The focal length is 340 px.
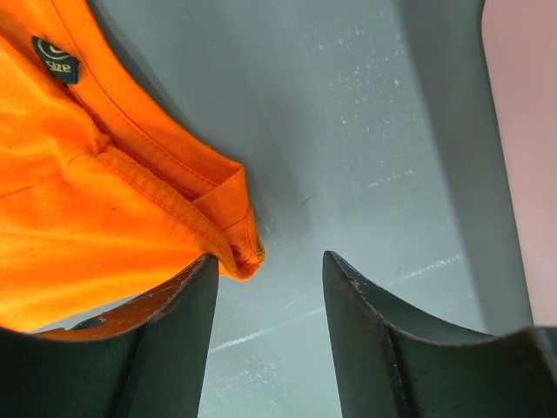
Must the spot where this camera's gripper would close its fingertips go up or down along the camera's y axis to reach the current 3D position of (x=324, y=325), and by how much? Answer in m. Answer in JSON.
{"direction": "down", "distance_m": 0.046}

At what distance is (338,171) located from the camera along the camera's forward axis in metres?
0.154

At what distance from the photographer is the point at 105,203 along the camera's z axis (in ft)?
0.459

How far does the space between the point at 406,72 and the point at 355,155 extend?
3.8 centimetres

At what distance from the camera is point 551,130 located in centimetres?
10.6

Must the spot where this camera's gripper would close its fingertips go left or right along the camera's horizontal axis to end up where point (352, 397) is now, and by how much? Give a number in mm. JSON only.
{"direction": "right", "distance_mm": 24}

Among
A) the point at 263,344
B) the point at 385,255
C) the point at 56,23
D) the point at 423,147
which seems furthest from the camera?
the point at 263,344

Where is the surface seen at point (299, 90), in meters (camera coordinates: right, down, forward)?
(0.009, -0.049, 0.137)

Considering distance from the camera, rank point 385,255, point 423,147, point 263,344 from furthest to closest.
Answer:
point 263,344 > point 385,255 > point 423,147

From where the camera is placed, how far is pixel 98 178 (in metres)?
0.133

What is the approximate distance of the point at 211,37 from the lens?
0.127 metres

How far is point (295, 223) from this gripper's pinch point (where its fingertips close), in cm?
2.5

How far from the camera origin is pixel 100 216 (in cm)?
14.1

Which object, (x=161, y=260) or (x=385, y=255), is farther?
(x=385, y=255)

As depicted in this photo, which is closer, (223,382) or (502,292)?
(502,292)

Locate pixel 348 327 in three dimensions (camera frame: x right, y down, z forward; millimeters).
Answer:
(21, 34, 99)

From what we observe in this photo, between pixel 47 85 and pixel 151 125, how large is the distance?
0.122ft

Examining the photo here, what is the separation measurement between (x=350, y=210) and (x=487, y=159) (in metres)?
0.065

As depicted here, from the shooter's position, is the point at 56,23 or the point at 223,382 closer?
the point at 56,23

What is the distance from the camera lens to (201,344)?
11.4cm

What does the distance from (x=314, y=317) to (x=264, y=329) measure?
3.0 cm

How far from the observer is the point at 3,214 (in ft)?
0.448

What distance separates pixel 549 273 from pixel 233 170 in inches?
5.88

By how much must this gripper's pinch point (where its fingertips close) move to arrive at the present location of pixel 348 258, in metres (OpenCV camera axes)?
(0.040, 0.004, 0.027)

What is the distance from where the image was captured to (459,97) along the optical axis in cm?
14.0

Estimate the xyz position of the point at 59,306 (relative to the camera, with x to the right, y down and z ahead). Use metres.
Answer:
(-0.108, 0.046, 0.166)
